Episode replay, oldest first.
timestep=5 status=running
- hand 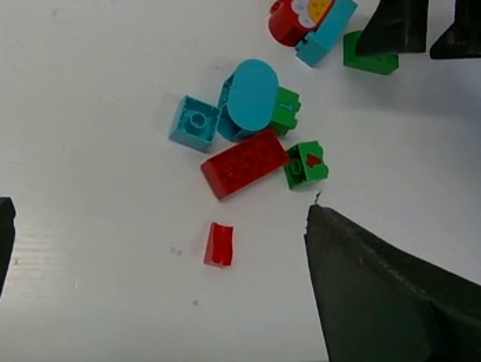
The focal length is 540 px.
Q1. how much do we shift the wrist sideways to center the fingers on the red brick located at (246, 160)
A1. 5.8 centimetres right.

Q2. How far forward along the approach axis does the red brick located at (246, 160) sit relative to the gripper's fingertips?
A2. Approx. 18.4 centimetres.

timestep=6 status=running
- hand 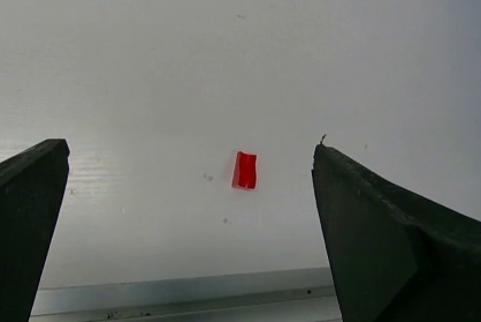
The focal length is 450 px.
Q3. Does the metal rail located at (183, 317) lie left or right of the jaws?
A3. Left.

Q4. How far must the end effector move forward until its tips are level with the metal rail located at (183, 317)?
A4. Approx. 1.6 centimetres.

